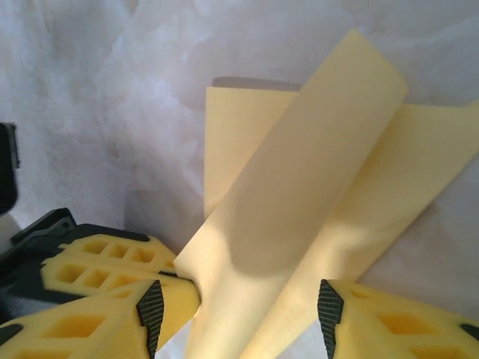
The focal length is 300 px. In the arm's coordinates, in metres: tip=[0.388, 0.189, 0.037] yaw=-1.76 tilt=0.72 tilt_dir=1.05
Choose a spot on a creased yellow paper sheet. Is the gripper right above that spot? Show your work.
Creased yellow paper sheet: at (243, 254)
Going straight down, the gripper lands at: (258, 281)
Error right in the picture ≈ -0.006 m
Error up in the picture ≈ 0.008 m
Picture right, in the arm's axes = (cos(yaw), sin(yaw)) = (cos(-1.76), sin(-1.76)) = (-0.188, -0.982)
Picture up, in the arm's axes = (-sin(yaw), cos(yaw)) = (0.982, -0.188)
Move = error right × picture right + error up × picture up = -0.006 × (-0.188, -0.982) + 0.008 × (0.982, -0.188) = (0.009, 0.004) m
New position = tip + move = (0.388, 0.189) + (0.009, 0.004) = (0.397, 0.193) m
Distance to move = √(0.009² + 0.004²) = 0.010 m
Lined up (within 0.02 m)? 0.010 < 0.02, so yes
